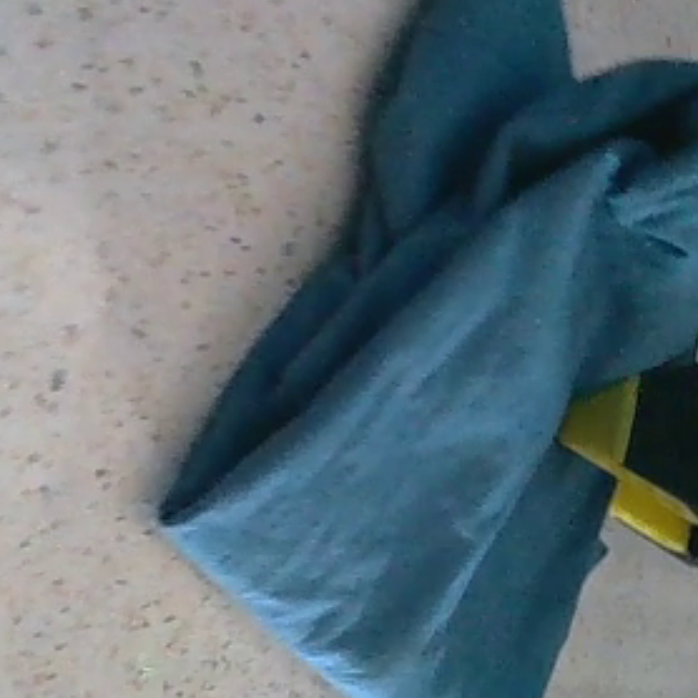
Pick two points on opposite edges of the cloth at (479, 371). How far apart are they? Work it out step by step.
Real span ≈ 19.7 cm
Opposite edges: (324, 674), (637, 64)
Span in pixels = √((637 − 324)² + (674 − 64)²) = 686 px
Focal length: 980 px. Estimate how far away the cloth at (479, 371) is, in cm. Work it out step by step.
Depth = focal length × real span ÷ span in pixels = 980 × 19.7 ÷ 686 = 28.1 cm
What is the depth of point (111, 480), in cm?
25.6
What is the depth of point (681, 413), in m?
0.344
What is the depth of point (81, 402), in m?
0.244
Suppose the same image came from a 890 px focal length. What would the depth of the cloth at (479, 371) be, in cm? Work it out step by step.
Depth = focal length × real span ÷ span in pixels = 890 × 19.7 ÷ 686 = 25.6 cm
